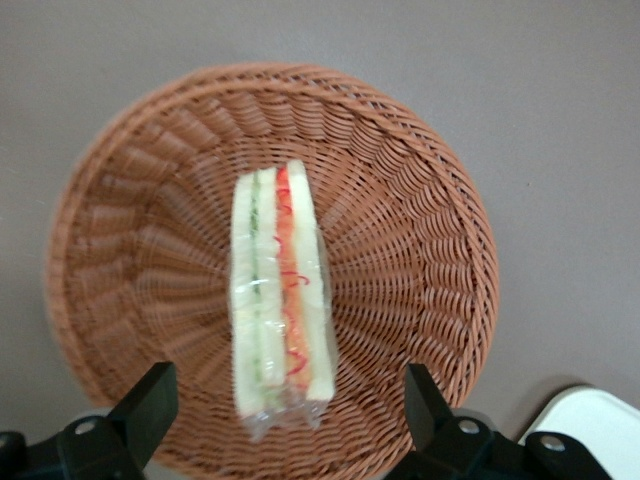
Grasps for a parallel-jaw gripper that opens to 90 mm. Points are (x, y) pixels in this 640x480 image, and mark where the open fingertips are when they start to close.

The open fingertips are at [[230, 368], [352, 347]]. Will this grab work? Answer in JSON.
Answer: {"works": true}

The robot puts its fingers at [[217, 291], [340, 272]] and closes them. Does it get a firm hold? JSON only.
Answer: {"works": true}

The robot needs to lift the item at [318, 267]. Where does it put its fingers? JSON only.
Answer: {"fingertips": [[208, 287], [352, 278]]}

